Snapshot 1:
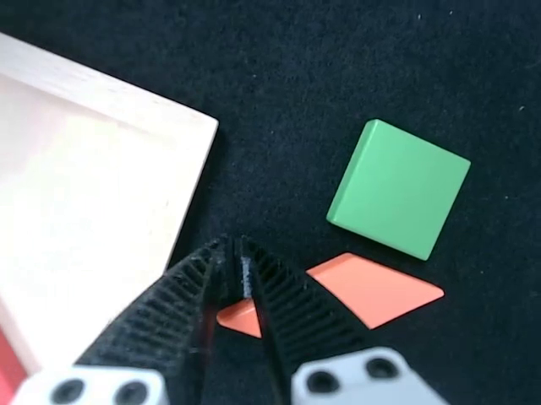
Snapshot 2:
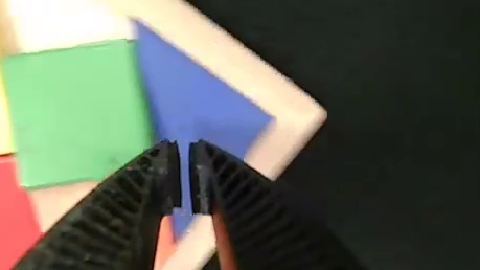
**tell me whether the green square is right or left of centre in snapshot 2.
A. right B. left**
B.

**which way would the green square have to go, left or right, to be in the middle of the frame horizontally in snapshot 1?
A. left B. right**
A.

